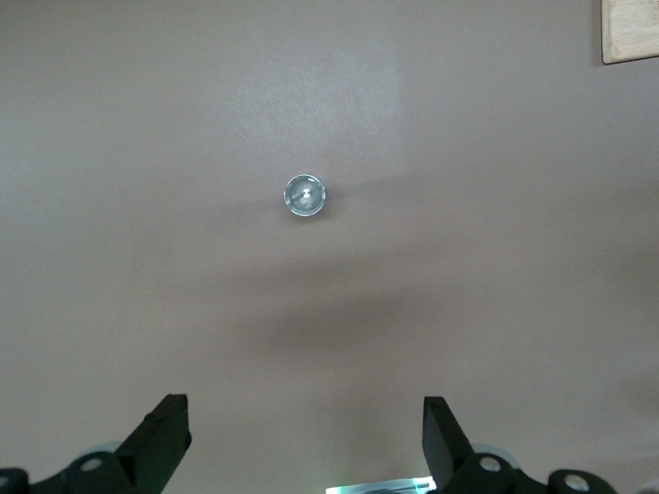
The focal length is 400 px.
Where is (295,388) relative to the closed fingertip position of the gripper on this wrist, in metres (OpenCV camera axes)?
(-0.050, 0.156, 0.469)

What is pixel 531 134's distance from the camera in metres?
0.555

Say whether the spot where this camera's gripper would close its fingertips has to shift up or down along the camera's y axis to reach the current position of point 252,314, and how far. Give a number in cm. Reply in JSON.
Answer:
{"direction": "down", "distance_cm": 3.4}

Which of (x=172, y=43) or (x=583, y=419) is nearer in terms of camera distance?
(x=172, y=43)

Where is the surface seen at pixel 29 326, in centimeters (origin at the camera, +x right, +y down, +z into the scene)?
(-46.3, 11.5, 60.3)

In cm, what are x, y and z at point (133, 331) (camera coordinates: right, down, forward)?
(-30.6, 12.4, 60.8)

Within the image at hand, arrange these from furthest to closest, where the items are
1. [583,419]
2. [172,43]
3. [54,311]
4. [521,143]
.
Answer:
[583,419], [54,311], [521,143], [172,43]

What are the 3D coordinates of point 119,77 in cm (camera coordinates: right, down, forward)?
(-28.6, -23.3, 53.0)

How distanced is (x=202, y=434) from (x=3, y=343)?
33.5cm

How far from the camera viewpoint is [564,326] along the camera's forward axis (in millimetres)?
620

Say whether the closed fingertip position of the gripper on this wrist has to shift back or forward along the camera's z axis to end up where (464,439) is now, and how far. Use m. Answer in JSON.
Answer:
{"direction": "back", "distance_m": 0.049}

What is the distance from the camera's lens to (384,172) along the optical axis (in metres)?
0.564

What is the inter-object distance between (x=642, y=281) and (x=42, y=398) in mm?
954

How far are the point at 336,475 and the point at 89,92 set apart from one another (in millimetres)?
696

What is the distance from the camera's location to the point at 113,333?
1.995 ft

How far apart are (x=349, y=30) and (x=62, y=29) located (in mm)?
375

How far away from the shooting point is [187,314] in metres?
0.604

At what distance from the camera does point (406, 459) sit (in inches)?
26.19

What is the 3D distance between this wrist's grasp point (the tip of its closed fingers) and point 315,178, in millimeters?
424

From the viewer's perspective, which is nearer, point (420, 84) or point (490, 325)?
point (420, 84)

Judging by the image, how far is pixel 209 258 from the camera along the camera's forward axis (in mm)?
586

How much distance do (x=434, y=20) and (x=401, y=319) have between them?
42.1cm

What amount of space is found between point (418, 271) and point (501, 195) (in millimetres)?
162

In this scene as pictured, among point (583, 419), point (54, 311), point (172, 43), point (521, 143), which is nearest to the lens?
point (172, 43)

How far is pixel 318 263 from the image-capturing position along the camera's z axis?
59.1 centimetres

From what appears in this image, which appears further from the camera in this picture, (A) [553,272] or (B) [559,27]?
(A) [553,272]

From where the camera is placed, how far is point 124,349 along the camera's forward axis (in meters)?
0.614
